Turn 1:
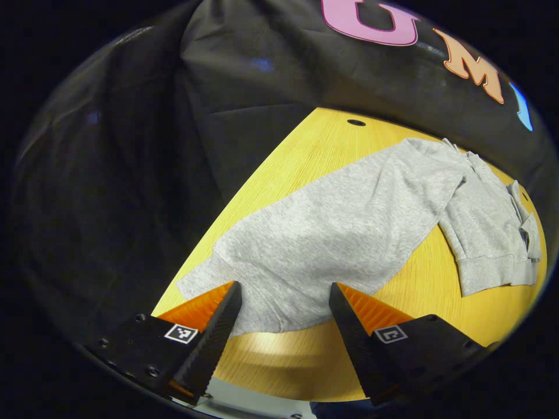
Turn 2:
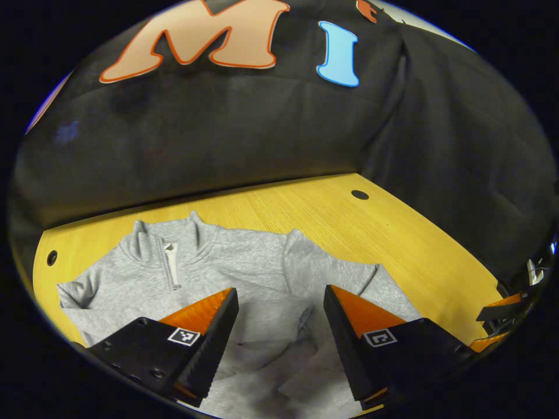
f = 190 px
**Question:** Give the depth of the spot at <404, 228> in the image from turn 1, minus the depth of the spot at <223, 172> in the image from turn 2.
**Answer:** -18.2cm

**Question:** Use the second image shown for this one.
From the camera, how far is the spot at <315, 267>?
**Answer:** Approximately 21.8cm

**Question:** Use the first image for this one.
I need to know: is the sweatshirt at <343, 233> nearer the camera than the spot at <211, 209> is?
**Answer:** Yep

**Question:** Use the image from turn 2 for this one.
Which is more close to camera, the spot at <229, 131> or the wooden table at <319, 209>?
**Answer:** The spot at <229, 131>

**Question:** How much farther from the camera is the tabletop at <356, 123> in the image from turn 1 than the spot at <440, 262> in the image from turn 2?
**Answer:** 18.9cm

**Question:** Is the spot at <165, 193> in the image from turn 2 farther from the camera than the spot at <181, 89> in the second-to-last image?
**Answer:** Nope

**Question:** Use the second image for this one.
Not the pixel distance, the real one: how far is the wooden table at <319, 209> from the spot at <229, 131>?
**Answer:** Approximately 25.4cm

